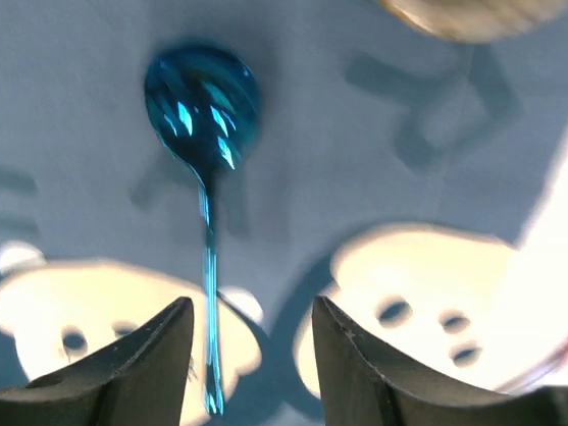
Say whether the blue utensil at (202, 94) is left of the gripper.
Answer:
yes
Give me the range from the camera to the blue utensil at (202, 94). I need it in mm. Leave out the unit.
Answer:
135
